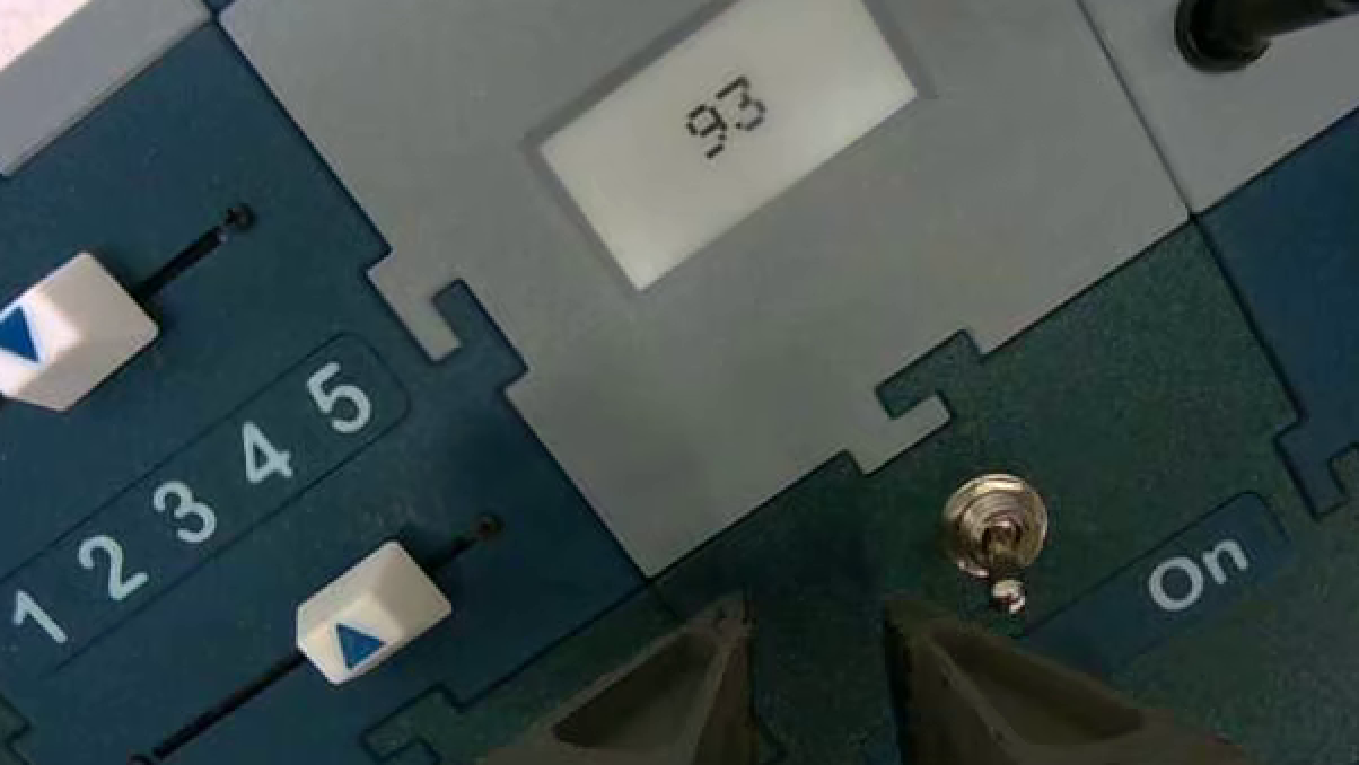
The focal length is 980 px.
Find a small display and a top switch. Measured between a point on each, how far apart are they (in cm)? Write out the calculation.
Small display: pixel (782, 82), depth ≈ 13.4 cm
Top switch: pixel (64, 337), depth ≈ 12.1 cm
Difference across the image ≈ 9.7 cm
Depth difference = 13.4 - 12.1 = 1.3 cm
Total distance = √(difference across the image² + depth difference²) = √(9.7² + 1.3²) = 9.8 cm
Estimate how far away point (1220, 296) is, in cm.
14.5
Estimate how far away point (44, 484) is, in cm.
14.1
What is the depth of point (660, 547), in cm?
14.9
